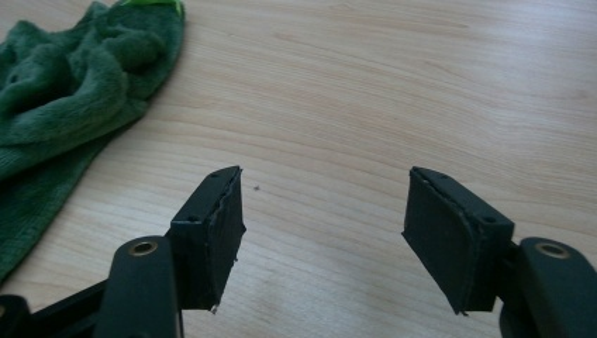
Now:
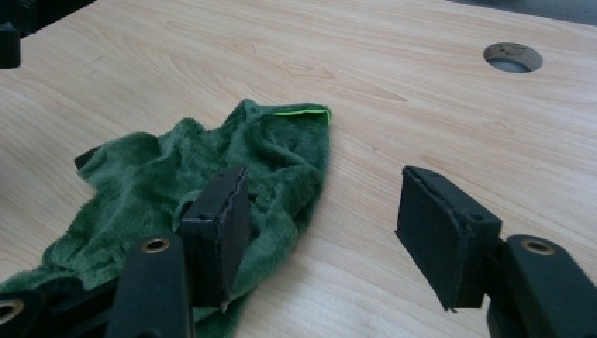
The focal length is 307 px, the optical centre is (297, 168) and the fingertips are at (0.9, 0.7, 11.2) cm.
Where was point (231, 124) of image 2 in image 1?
[81, 29]
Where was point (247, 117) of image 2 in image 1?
[93, 15]
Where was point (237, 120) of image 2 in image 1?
[88, 25]
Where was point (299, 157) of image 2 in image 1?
[143, 33]
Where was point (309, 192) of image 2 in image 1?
[145, 49]
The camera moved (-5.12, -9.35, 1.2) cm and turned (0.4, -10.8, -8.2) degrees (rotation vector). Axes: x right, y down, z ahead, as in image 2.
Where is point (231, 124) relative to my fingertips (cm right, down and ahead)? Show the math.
Same point in image 1: (81, 29)
Lens distortion: small
Without the rotation = (81, 29) rotated by (-0.4, 10.8, 8.2) degrees = (177, 22)
Shift in y = 22 - 124 = -102 px
Pixels from centre = 22 - 168 = -146 px
Depth = (focal length * move down - pixels from centre * move ahead) / shift = (307 * (-9.35) - (-146) * 1.2) / (-102) = (-2870.45 - (-175.2)) / (-102) = -2695.25 / (-102) = 26.4 cm
Right of the camera = (x - centre x) * depth / focal length = (231 - 297) * 26.4 / 307 = -5.7 cm
Down from the camera = (y - centre y) * depth / focal length = (124 - 168) * 26.4 / 307 = -3.8 cm
Offset = (right, down, depth) - fingertips = (-5.7, -3.8, 26.4) - (0.9, 0.7, 11.2) = (-6.6, -4.5, 15.2) cm
If I closed now, would that point be between the fingertips? no
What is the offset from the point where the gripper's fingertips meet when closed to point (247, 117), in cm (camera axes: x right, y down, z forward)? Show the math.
Same point in image 1: (93, 15)
Lens distortion: small
Without the rotation = (93, 15) rotated by (-0.4, 10.8, 8.2) degrees = (189, 10)
Shift in y = 10 - 117 = -107 px
Pixels from centre = 10 - 168 = -158 px
Depth = (focal length * move down - pixels from centre * move ahead) / shift = (307 * (-9.35) - (-158) * 1.2) / (-107) = (-2870.45 - (-189.6)) / (-107) = -2680.85 / (-107) = 25.1 cm
Right of the camera = (x - centre x) * depth / focal length = (247 - 297) * 25.1 / 307 = -4.1 cm
Down from the camera = (y - centre y) * depth / focal length = (117 - 168) * 25.1 / 307 = -4.2 cm
Offset = (right, down, depth) - fingertips = (-4.1, -4.2, 25.1) - (0.9, 0.7, 11.2) = (-5.0, -4.9, 13.9) cm
If I closed now, would that point be between the fingertips? no
